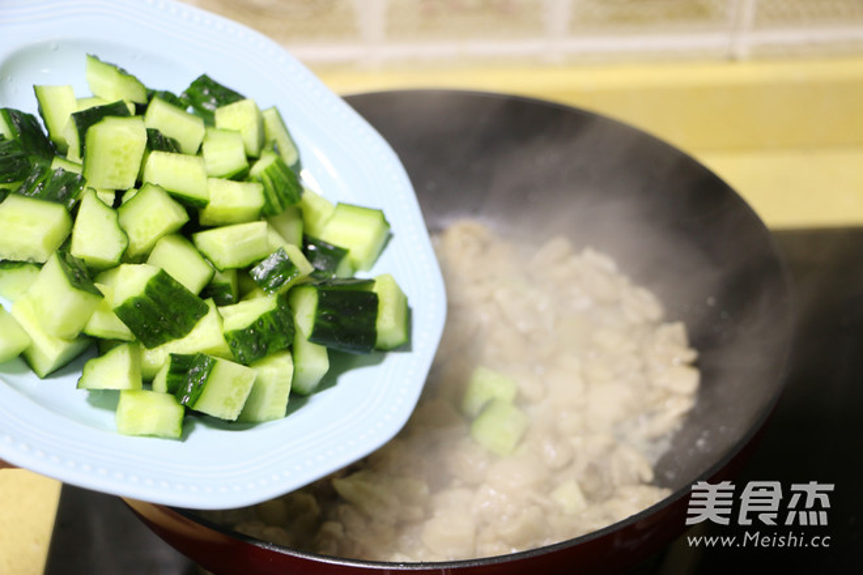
gripper aperture needed for the chopped cucumber chunk located at (154,305)?
21 millimeters
Can you tell whether the wok interior located at (616,221) is broader than 200 millimeters?
a. No
b. Yes
b
What distance is the wok interior located at (616,221) from the camera at?
a. 370 millimeters
b. 810 millimeters
c. 548 millimeters
c
